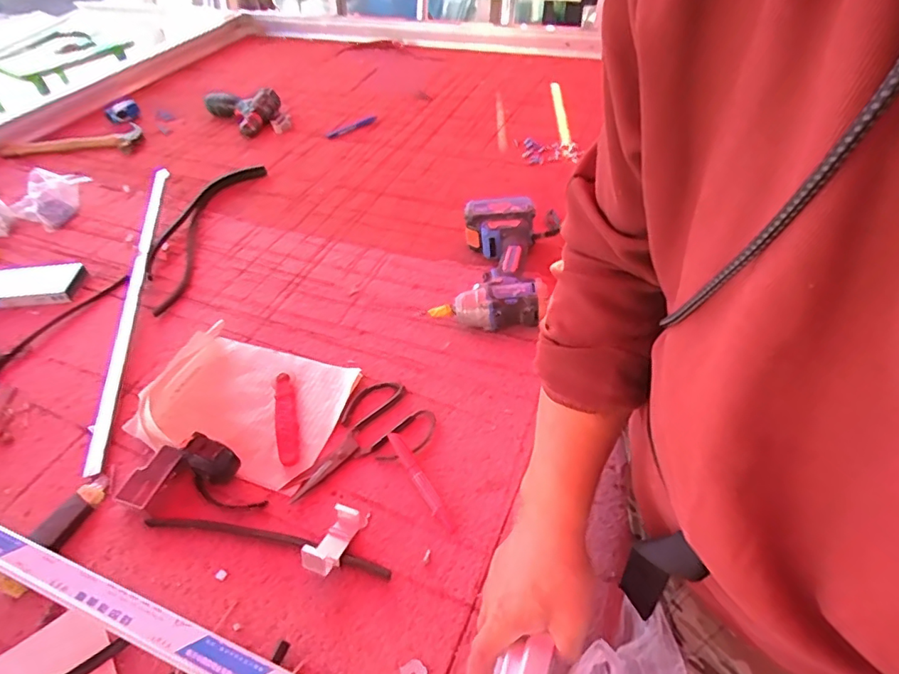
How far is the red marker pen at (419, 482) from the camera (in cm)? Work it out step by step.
Edge pixels: (391, 432), (450, 530)
Physical size across the view ≈ 13.3 cm
Size in the image = √((450 - 391)² + (530 - 432)²) = 114 px
Focal length ≈ 520 px
Distance from the camera = focal length × physical size / size in the image = 520 × 13.3 / 114 = 60.7 cm
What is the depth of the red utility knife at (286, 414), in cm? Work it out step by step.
Edge pixels: (283, 372), (289, 466)
Physical size across the view ≈ 12.2 cm
Size in the image = √((289 - 283)² + (466 - 372)²) = 94 px
Distance from the camera = focal length × physical size / size in the image = 520 × 12.2 / 94 = 67.5 cm
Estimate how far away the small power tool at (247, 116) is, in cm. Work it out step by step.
Edge pixels: (207, 110), (282, 104)
Physical size across the view ≈ 19.5 cm
Size in the image = √((282 - 207)² + (110 - 104)²) = 75 px
Distance from the camera = focal length × physical size / size in the image = 520 × 19.5 / 75 = 135.2 cm
